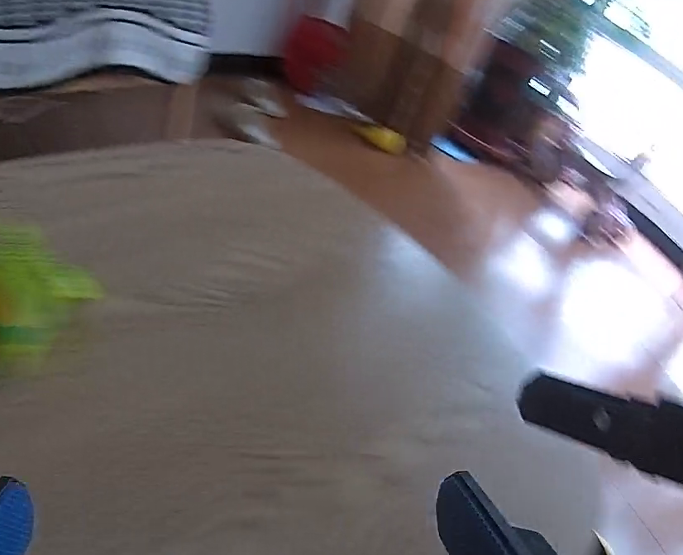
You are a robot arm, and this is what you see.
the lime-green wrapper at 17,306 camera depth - 21.9cm
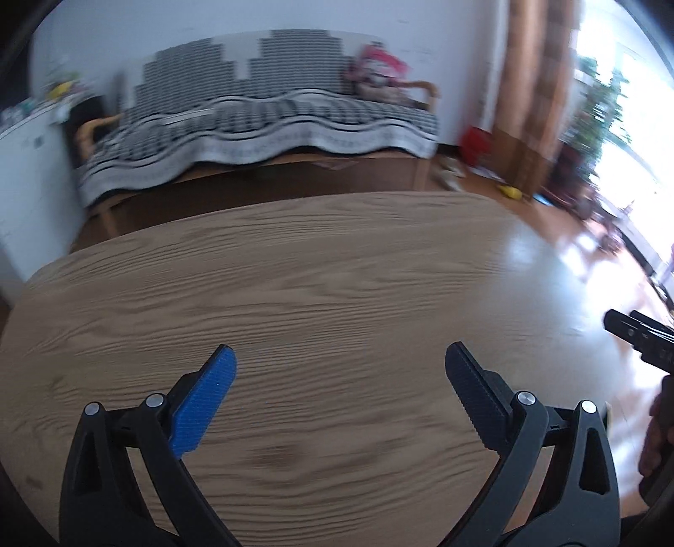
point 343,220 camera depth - 39.7cm
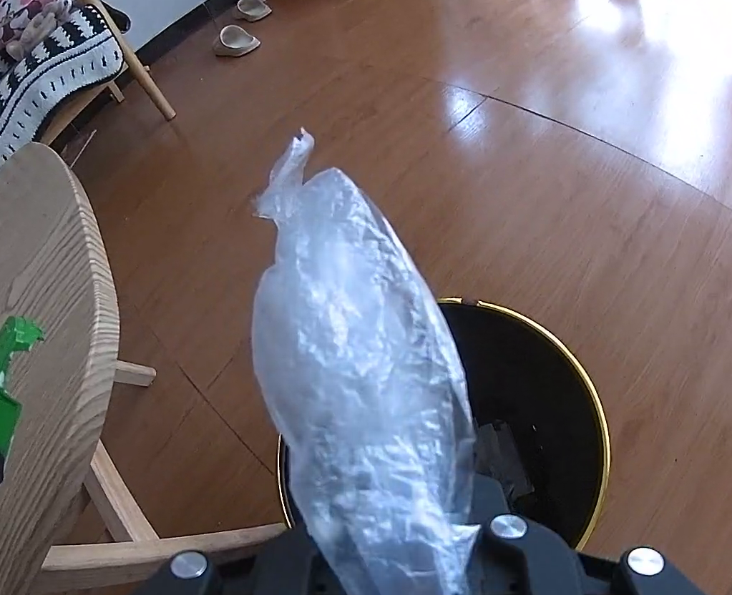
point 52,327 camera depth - 19.0cm
